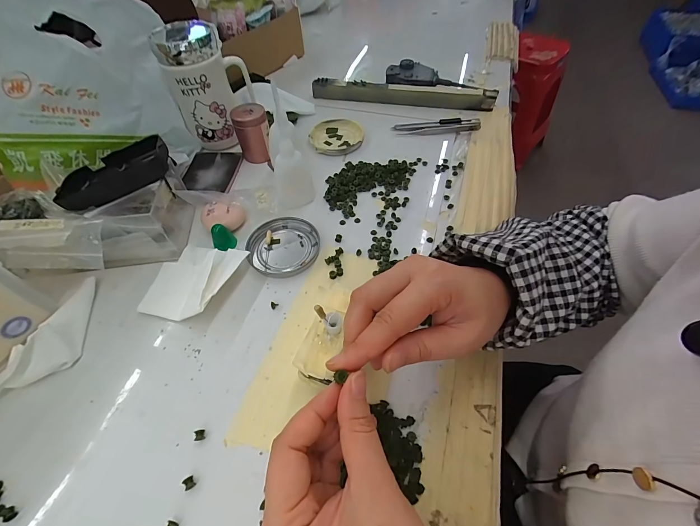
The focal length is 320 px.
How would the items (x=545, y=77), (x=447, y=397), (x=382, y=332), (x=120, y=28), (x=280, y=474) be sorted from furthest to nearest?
(x=545, y=77), (x=120, y=28), (x=447, y=397), (x=382, y=332), (x=280, y=474)

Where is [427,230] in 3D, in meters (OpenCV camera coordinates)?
(0.089, -0.037, 0.363)

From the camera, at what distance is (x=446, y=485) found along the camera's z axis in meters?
0.223

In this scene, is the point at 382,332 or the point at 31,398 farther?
the point at 31,398

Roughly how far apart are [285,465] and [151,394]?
179 millimetres

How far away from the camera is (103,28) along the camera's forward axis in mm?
363

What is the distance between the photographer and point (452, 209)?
14.91 inches

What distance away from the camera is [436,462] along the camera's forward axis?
231 mm

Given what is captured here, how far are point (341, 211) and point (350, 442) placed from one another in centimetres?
27.1

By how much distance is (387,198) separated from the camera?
1.294 ft

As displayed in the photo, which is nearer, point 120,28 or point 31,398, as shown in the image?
point 31,398

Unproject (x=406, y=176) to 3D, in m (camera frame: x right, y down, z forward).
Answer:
(0.074, -0.114, 0.418)

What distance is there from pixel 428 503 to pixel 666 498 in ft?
0.425

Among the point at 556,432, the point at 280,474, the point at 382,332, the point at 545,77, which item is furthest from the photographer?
the point at 545,77

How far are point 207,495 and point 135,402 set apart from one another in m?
0.099

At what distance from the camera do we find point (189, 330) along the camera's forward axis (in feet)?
0.977

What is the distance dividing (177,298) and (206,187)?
16.5 centimetres

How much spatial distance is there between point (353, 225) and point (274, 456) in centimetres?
26.3

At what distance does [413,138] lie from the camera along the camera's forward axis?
47.1cm

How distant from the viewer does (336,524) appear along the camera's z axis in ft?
0.465

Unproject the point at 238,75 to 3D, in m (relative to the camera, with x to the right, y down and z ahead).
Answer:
(-0.150, -0.251, 0.425)

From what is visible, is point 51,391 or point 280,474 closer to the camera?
point 280,474

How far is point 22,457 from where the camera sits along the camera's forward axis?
23.9 centimetres
